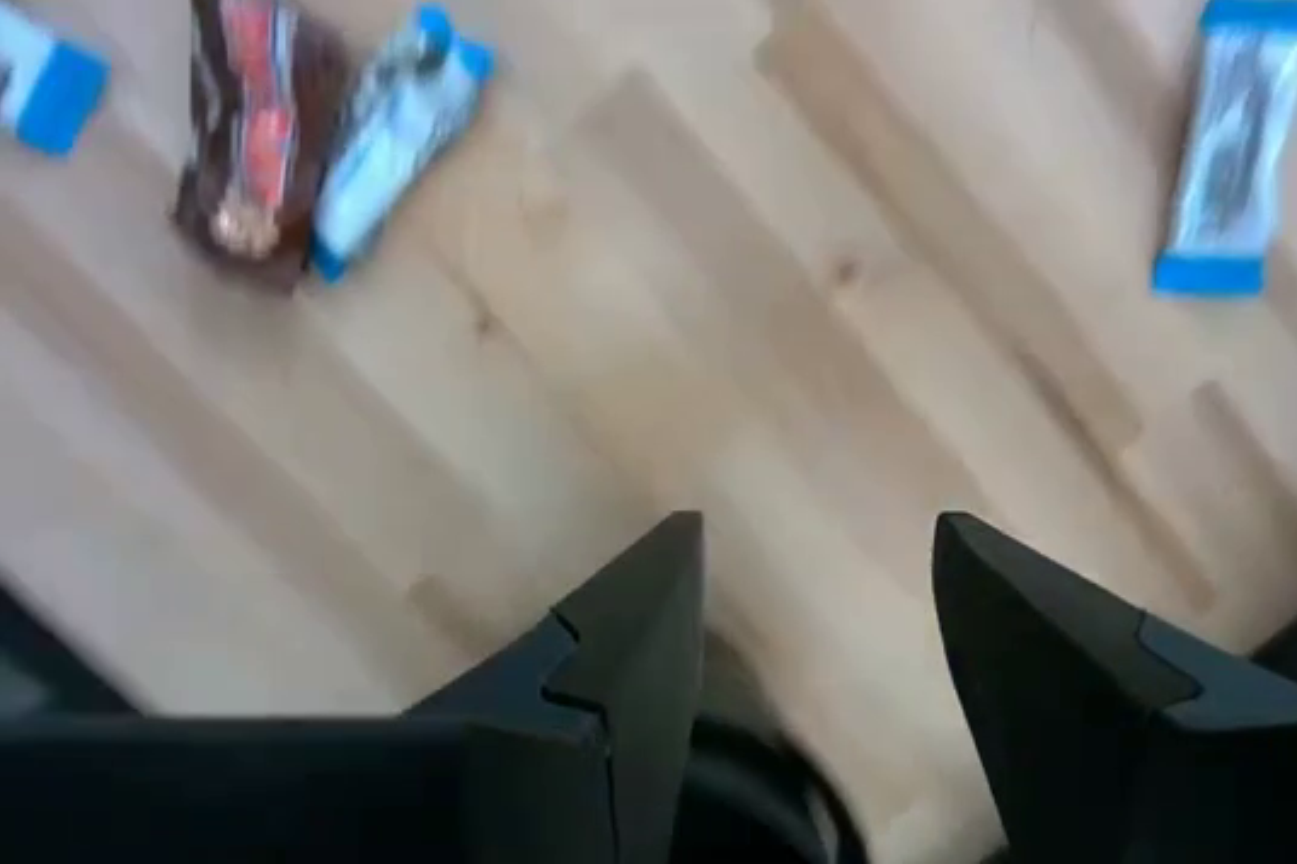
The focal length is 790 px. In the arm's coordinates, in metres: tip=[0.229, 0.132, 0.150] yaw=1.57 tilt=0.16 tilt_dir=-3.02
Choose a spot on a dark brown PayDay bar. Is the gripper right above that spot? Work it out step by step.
Dark brown PayDay bar: pixel (272, 61)
Where the gripper would land: (807, 381)
Offset right in the image ≈ -0.152 m
Offset up in the image ≈ 0.095 m
Image right, in the arm's axes = (cos(yaw), sin(yaw)) = (cos(1.57), sin(1.57)) = (0.001, 1.000)
Image up, in the arm's axes = (-sin(yaw), cos(yaw)) = (-1.000, 0.001)
Move = offset right × image right + offset up × image up = -0.152 × (0.001, 1.000) + 0.095 × (-1.000, 0.001) = (-0.095, -0.152) m
Goal = tip + move = (0.229, 0.132) + (-0.095, -0.152) = (0.134, -0.020) m
Distance to move = √((-0.095)² + (-0.152)²) = 0.179 m
Lined up (within 0.02 m)? 0.179 ≥ 0.02, so no
